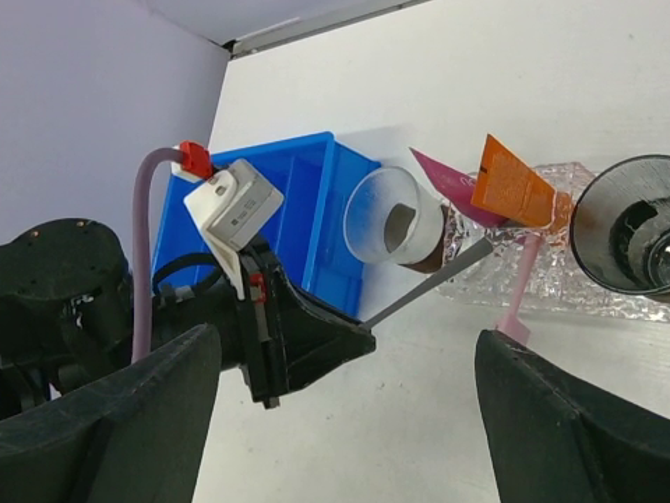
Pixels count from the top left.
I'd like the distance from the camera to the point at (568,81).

19.0 in

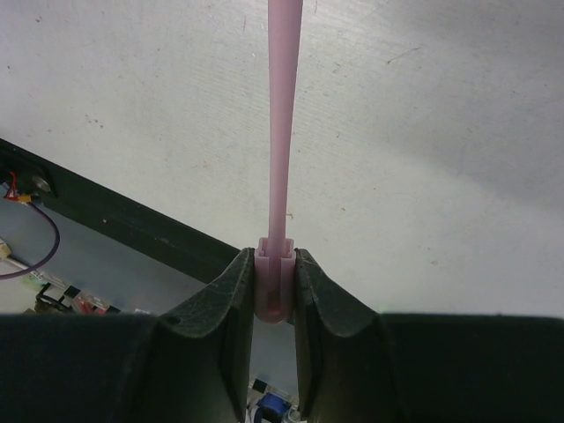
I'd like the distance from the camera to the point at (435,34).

8.0 in

